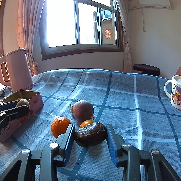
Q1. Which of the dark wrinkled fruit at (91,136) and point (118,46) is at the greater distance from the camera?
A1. Point (118,46) is more distant.

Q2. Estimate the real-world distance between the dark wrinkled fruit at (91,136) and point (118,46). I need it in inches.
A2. It's about 93.0in.

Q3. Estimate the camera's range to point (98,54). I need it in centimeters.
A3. Depth: 171.7cm.

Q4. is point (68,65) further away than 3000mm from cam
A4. no

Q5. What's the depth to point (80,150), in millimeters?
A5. I'd estimate 155mm.

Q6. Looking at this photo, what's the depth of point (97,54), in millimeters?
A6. Somewhere near 1686mm.

